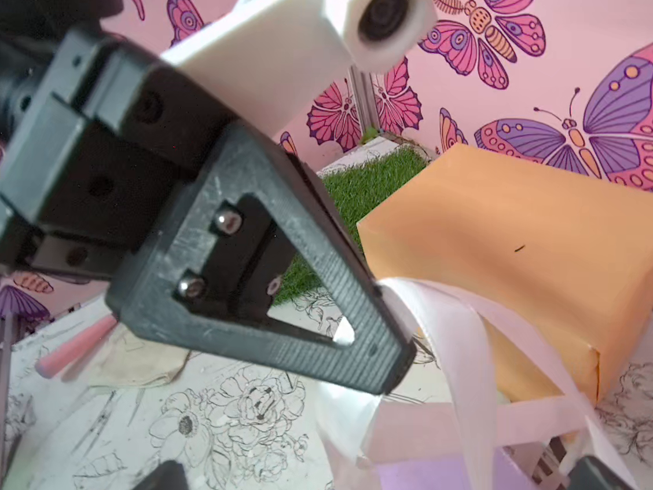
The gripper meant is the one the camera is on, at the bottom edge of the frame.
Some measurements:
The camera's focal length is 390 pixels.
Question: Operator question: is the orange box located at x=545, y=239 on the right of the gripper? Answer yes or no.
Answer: Yes.

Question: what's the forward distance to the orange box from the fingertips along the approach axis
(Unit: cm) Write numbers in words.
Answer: Twenty-three centimetres.

